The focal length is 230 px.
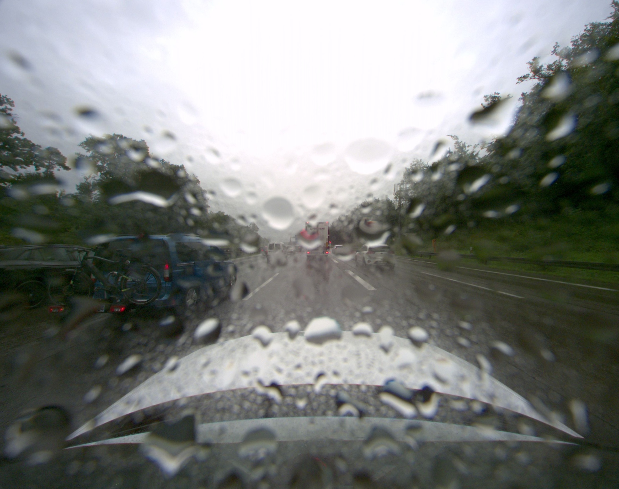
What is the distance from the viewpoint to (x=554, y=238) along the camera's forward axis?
15056mm

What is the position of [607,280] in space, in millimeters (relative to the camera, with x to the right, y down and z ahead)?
(11061, 1406, 8711)

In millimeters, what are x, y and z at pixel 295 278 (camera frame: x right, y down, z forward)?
(-821, 1594, 10586)

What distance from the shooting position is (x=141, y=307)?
404 centimetres

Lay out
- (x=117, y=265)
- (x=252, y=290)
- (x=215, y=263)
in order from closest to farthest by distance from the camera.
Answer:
(x=117, y=265) < (x=215, y=263) < (x=252, y=290)

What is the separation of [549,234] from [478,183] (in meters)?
16.4

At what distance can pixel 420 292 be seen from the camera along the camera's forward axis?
7289mm

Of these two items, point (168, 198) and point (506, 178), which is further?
point (168, 198)

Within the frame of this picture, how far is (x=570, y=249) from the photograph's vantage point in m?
13.0

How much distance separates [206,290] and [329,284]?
19.4 m

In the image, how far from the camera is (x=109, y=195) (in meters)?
51.3

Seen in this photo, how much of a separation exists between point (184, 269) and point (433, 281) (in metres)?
8.35

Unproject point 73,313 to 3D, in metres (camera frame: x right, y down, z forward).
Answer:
(-3.69, 1.07, 3.55)

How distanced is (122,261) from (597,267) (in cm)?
1551

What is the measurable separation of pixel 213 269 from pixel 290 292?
2425 millimetres

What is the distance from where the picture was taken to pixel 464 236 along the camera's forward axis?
26496 millimetres

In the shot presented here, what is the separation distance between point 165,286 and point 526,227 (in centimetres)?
2668

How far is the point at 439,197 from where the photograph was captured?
89.4 ft

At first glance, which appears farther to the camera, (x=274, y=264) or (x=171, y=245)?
(x=274, y=264)

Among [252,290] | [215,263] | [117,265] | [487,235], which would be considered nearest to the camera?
[117,265]

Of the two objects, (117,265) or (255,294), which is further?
(255,294)

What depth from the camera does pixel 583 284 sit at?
8.25 m

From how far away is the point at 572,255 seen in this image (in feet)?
39.6
